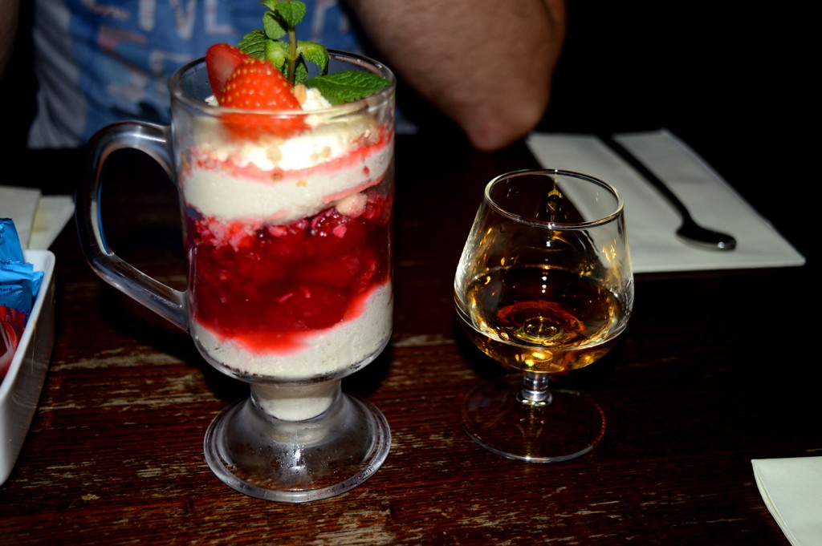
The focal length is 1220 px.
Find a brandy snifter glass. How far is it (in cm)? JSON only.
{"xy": [543, 307], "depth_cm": 49.0}
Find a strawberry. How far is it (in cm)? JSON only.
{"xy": [260, 97], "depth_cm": 40.4}
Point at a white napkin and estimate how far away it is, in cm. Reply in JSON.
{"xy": [660, 213], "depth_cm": 63.4}
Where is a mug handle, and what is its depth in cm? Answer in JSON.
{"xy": [95, 224], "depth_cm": 45.2}
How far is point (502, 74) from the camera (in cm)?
77.9
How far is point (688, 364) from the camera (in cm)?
51.7
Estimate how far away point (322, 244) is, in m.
0.41
